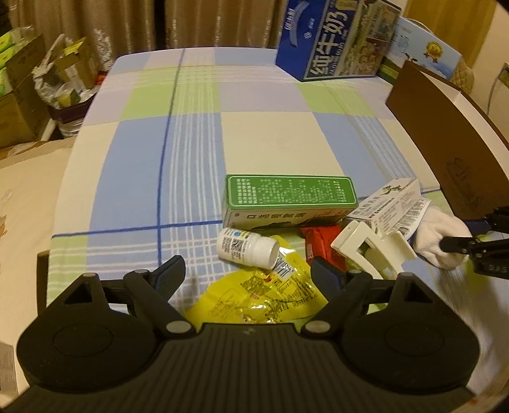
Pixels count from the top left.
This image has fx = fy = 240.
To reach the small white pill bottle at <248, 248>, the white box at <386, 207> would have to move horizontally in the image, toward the left.
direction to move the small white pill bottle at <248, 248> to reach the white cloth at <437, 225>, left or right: right
